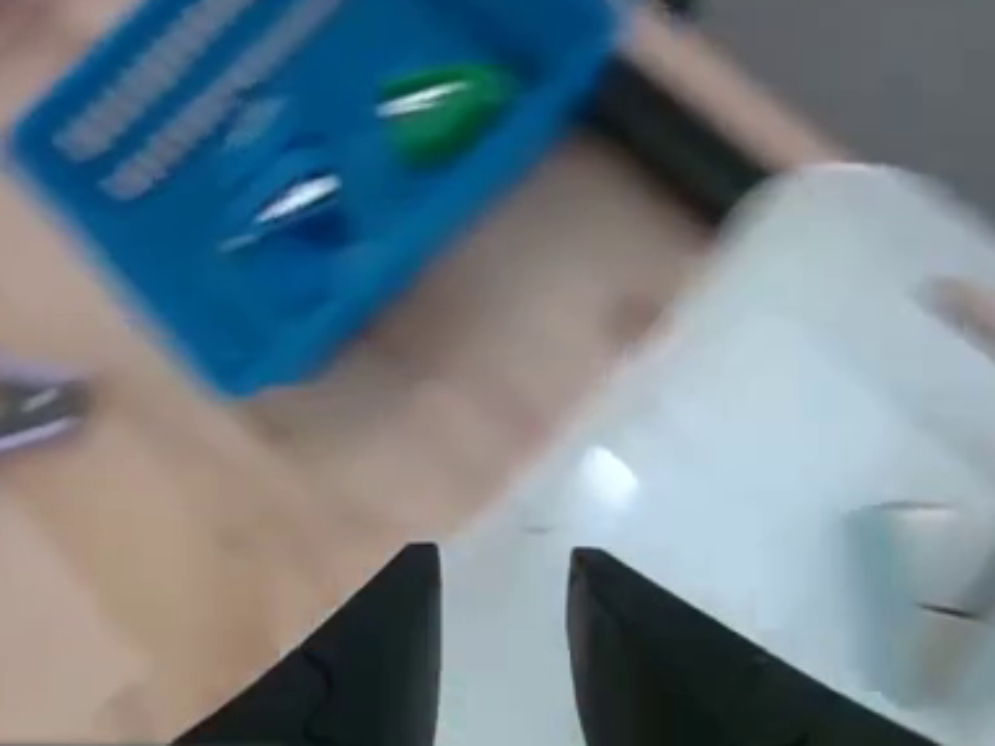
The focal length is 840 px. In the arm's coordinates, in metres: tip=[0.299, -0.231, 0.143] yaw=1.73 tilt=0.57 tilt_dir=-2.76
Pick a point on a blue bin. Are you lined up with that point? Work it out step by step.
Blue bin: pixel (260, 306)
Where the gripper would land: (532, 595)
Error right in the image ≈ -0.088 m
Error up in the image ≈ 0.095 m
Image right, in the arm's axes = (cos(yaw), sin(yaw)) = (cos(1.73), sin(1.73)) = (-0.159, 0.987)
Image up, in the arm's axes = (-sin(yaw), cos(yaw)) = (-0.987, -0.159)
Move = error right * image right + error up * image up = -0.088 * (-0.159, 0.987) + 0.095 * (-0.987, -0.159) = (-0.080, -0.102) m
Goal = tip + move = (0.299, -0.231) + (-0.080, -0.102) = (0.219, -0.333) m
Length of the move = sqrt((-0.080)^2 + (-0.102)^2) = 0.130 m
Lined up (within 0.02 m)? 0.130 >= 0.02, so no
